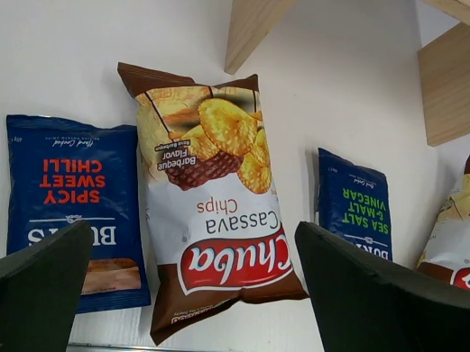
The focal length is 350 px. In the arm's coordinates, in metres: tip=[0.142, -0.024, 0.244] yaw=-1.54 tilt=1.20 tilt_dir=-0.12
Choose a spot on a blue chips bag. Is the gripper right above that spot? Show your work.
Blue chips bag: pixel (74, 170)
Going straight down, the gripper lands at: (120, 264)
Gap right in the image ≈ -0.052 m
Gap up in the image ≈ 0.091 m
Image right, in the arm's axes = (cos(yaw), sin(yaw)) = (cos(-1.54), sin(-1.54)) = (0.031, -1.000)
Image up, in the arm's axes = (-sin(yaw), cos(yaw)) = (1.000, 0.031)
Move = gap right × image right + gap up × image up = -0.052 × (0.031, -1.000) + 0.091 × (1.000, 0.031) = (0.089, 0.055) m
New position = tip + move = (0.142, -0.024) + (0.089, 0.055) = (0.231, 0.031) m
Length of the move = √(0.089² + 0.055²) = 0.105 m
Lined up (within 0.02 m)? 0.105 ≥ 0.02, so no
